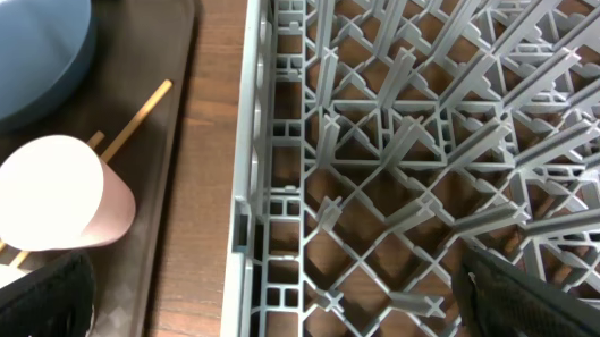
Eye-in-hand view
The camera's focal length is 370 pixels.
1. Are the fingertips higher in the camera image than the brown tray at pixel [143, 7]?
No.
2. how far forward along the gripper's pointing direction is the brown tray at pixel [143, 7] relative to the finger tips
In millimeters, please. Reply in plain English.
Only counting the approach direction, the brown tray at pixel [143, 7] is forward of the fingertip plane by 347 millimeters.
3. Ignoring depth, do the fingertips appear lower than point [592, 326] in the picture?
No.
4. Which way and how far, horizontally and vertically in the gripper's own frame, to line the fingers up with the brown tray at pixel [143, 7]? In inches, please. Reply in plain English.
The sideways and vertical offset from the gripper's axis to the brown tray at pixel [143, 7] is 5.3 inches to the left and 1.7 inches up.
